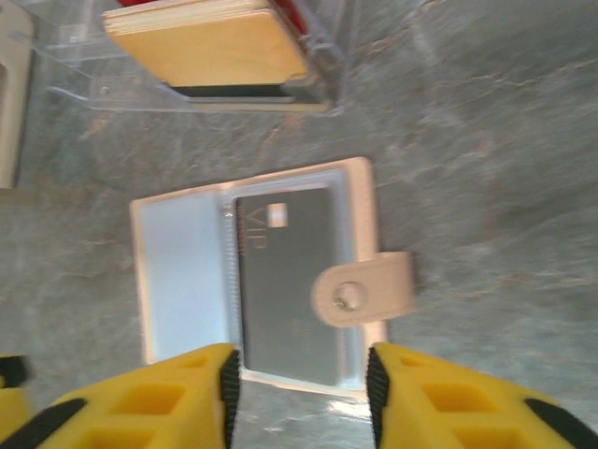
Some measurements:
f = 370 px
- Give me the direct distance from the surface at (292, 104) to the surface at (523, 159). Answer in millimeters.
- 101 mm
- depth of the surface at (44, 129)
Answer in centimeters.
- 29.6 cm
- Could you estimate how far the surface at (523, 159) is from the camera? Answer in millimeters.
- 128 mm
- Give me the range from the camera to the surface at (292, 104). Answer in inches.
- 6.9 in
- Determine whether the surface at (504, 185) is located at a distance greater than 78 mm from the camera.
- yes
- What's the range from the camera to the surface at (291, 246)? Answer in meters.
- 0.167 m
